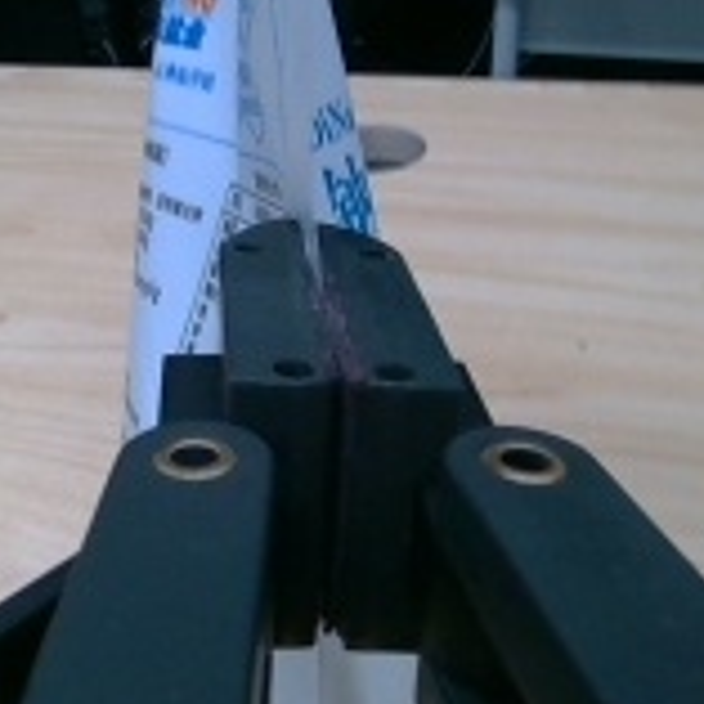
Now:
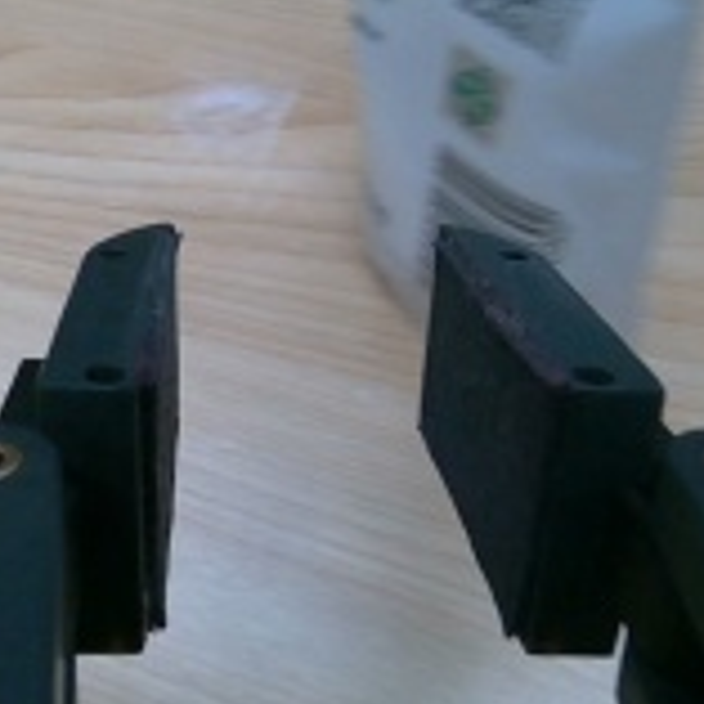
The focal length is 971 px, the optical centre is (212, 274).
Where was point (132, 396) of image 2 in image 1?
on the gripper
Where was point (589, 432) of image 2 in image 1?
on the gripper
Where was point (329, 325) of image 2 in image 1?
out of view
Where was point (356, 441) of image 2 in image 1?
out of view
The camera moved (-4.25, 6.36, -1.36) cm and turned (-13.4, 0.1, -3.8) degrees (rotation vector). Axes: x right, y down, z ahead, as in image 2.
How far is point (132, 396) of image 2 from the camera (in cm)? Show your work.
Same point in image 1: it moves with the camera, so can't triangulate
Depth: about 7.2 cm
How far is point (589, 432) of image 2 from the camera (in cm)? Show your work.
Same point in image 1: it moves with the camera, so can't triangulate
Depth: about 7.1 cm
